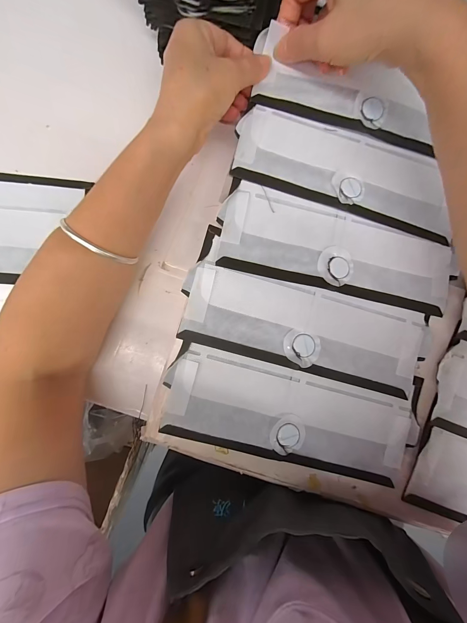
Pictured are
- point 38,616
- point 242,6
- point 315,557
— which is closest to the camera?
point 38,616

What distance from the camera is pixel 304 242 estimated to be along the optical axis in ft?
0.809

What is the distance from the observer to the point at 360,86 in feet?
0.805

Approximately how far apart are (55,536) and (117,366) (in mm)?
131

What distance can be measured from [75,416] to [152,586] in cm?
13.3

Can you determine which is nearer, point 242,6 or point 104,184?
point 104,184

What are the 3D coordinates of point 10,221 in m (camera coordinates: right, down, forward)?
(-0.220, -0.089, 0.252)

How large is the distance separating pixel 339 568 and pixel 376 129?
1.228 ft

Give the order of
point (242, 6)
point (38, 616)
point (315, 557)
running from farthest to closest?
1. point (242, 6)
2. point (315, 557)
3. point (38, 616)

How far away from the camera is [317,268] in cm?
24.6

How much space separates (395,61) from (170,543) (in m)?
0.407

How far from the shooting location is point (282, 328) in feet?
0.796

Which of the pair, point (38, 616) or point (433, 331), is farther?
point (433, 331)

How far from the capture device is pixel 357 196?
0.816 feet

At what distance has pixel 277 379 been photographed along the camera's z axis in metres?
0.244

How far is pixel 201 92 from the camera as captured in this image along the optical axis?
0.632 ft

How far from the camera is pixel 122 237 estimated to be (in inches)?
7.93

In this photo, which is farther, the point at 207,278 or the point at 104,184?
the point at 207,278

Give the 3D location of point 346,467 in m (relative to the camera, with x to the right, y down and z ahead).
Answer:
(0.108, 0.149, 0.245)

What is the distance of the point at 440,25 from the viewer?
6.24 inches

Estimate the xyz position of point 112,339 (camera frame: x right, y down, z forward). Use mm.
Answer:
(-122, 28, 258)

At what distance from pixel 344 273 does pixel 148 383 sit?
0.223 meters

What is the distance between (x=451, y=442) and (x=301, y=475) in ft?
0.495
